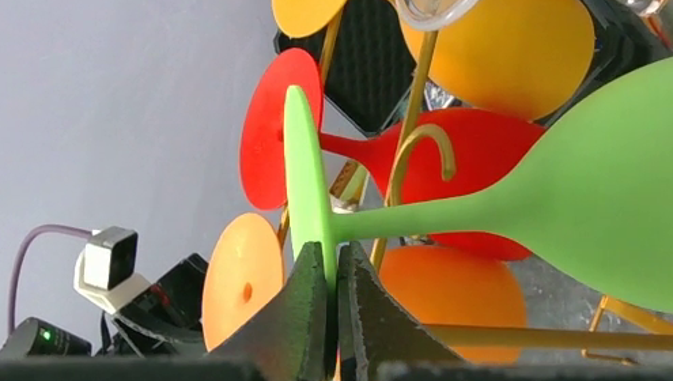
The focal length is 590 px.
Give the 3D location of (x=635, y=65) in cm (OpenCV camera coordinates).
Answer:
(24.5, -10.2, 47.5)

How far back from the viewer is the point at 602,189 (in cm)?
14.4

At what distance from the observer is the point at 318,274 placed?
11.7 cm

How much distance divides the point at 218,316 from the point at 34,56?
635mm

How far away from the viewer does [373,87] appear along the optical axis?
78.6 cm

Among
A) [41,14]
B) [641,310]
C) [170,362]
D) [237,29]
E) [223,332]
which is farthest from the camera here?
[237,29]

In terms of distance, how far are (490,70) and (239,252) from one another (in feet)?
0.540

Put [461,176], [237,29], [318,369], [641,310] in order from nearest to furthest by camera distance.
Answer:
1. [318,369]
2. [461,176]
3. [641,310]
4. [237,29]

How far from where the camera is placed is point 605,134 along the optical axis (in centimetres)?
14.8

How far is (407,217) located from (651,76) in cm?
7.7

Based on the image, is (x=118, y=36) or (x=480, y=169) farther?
(x=118, y=36)

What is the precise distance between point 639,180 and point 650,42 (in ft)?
1.344

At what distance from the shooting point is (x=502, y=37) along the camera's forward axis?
0.310 metres

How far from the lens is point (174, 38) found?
83.5 cm

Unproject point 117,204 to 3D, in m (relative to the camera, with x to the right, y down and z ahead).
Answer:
(-0.319, 0.021, 0.859)

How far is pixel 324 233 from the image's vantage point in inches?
5.29

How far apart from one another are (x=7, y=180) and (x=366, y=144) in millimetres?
681

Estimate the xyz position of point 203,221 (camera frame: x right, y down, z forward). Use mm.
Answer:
(-206, 47, 913)

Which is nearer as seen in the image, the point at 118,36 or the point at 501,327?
the point at 501,327

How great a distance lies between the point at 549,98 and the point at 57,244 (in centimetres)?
73.5

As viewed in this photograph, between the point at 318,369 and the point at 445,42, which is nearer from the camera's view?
the point at 318,369

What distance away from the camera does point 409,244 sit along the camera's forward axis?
336 millimetres

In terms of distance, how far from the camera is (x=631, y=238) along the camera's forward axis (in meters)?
0.145
